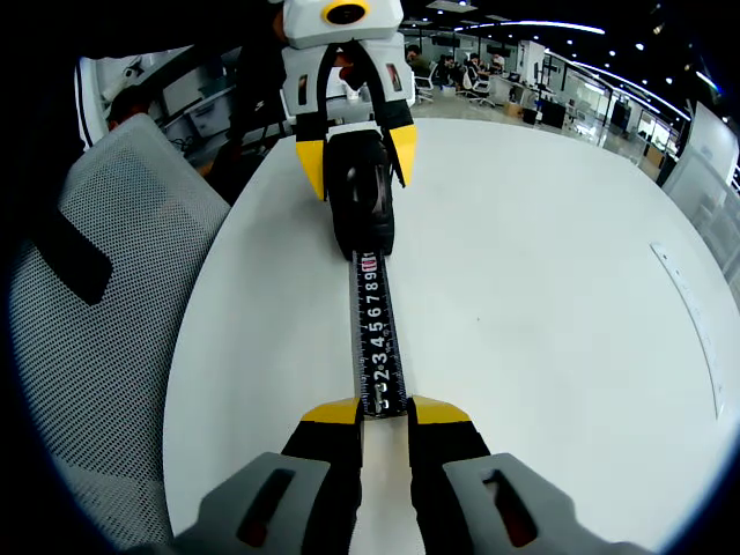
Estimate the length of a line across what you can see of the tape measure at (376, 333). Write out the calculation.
Physical span: about 2.3 cm
Opposite edges: (355, 336), (395, 331)
Span in the image = sqrt((395 - 355)^2 + (336 - 331)^2) = 40 px
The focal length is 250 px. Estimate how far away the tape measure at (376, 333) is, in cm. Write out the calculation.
Distance = focal length * physical span / span in the image = 250 * 2.3 / 40 = 14.4 cm
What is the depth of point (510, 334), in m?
0.14
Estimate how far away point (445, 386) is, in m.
0.13
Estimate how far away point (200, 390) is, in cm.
13.0
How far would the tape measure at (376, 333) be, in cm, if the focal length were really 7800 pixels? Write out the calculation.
Distance = focal length * physical span / span in the image = 7800 * 2.3 / 40 = 448.5 cm
